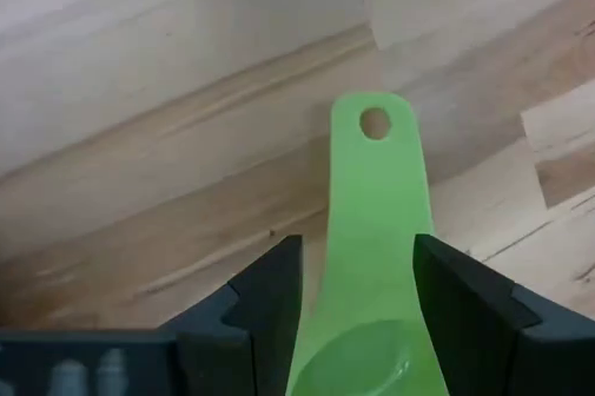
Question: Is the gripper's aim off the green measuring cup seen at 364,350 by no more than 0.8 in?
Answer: no

